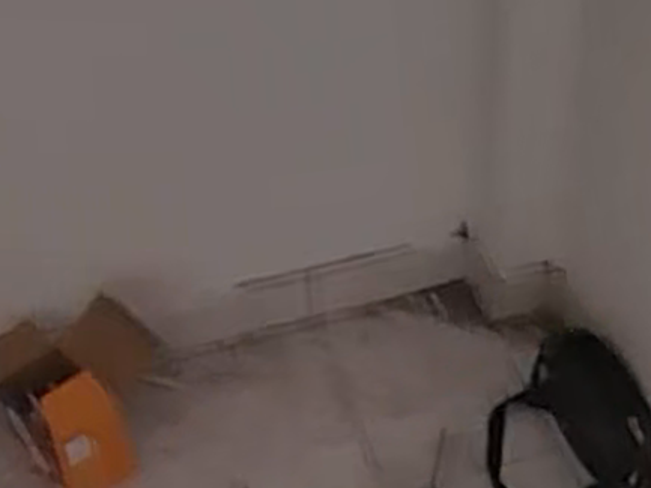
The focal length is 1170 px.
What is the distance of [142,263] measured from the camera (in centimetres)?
187.5

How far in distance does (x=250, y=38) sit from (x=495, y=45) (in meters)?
0.348

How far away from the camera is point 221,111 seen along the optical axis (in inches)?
68.68

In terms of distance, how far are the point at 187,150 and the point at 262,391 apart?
0.383m

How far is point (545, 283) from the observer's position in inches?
70.05

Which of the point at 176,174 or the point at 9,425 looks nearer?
the point at 9,425

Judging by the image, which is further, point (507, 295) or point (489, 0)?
point (507, 295)

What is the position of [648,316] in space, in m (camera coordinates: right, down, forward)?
(0.509, 0.114, 1.823)

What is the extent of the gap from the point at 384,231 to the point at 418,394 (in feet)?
0.882

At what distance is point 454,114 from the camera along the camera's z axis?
1.732 metres

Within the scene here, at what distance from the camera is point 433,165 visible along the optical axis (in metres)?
1.789

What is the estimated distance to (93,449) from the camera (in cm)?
157.9

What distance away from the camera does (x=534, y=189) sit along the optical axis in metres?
1.765

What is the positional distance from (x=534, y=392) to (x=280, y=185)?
50.3 centimetres

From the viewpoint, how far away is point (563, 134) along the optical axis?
171.9 centimetres

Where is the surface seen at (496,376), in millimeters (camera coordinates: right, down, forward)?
(260, 201, 1767)

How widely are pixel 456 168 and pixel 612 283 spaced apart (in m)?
0.301

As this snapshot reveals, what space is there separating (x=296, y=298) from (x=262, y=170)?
0.210 meters

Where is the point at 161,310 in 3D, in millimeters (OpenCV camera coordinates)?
(-261, 105, 1881)

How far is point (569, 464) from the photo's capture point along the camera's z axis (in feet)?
5.249
